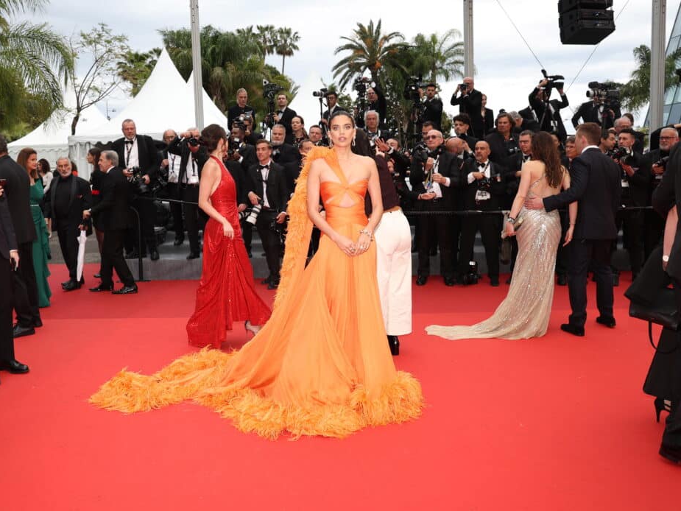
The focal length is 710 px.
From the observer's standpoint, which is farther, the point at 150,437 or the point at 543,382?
the point at 543,382

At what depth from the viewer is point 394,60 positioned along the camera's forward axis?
39.6 m

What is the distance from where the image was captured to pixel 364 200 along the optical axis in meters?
4.95

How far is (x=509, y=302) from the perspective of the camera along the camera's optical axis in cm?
649

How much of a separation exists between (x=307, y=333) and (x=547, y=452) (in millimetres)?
1589

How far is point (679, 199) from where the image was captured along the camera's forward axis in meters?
3.49

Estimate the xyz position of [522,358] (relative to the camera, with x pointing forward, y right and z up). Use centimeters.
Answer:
(569, 147, -83)

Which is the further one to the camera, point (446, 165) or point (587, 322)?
point (446, 165)

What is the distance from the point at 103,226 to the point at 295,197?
16.4 ft

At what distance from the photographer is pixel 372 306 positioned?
15.0 ft

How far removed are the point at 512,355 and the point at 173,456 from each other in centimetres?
308

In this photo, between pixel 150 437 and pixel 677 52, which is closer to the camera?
pixel 150 437

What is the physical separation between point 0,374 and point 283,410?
8.60 ft

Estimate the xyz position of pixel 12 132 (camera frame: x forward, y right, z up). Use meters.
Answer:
(37.44, -17.31, 6.52)

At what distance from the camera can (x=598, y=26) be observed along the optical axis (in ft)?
32.4

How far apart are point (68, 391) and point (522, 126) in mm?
8031

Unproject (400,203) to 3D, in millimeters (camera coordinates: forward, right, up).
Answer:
(9704, 832, 715)

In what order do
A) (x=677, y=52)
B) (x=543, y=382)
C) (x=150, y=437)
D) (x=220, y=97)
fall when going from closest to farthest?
(x=150, y=437) → (x=543, y=382) → (x=677, y=52) → (x=220, y=97)

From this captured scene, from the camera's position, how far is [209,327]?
241 inches

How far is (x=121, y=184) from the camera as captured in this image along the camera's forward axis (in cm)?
906

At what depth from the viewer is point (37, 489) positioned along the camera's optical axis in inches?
134

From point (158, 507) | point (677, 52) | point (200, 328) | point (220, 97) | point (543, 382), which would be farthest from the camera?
point (220, 97)

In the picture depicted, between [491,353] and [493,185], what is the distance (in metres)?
3.98
